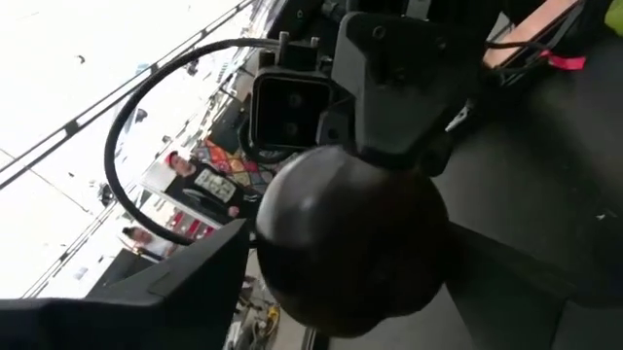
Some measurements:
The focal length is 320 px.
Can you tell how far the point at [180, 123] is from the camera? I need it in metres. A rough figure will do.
About 4.81 metres
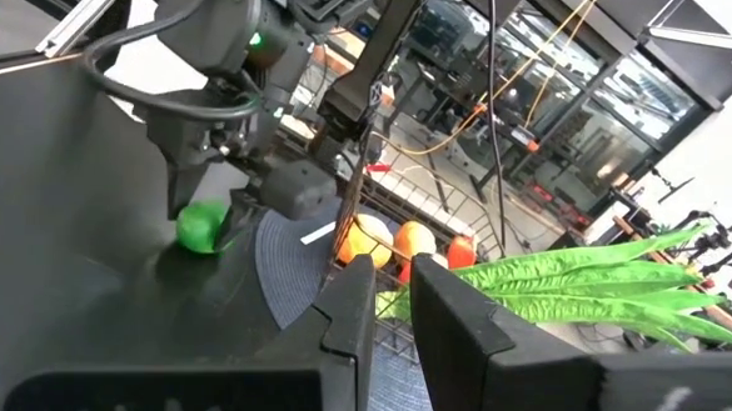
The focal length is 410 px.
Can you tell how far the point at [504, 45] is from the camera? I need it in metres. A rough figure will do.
About 3.84 metres
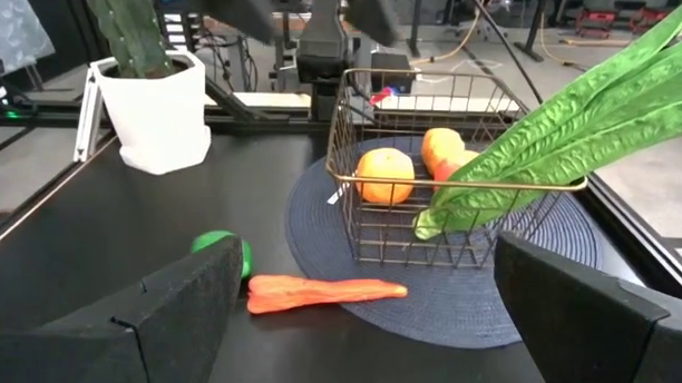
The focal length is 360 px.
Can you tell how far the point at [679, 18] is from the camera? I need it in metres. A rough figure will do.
About 0.22 metres
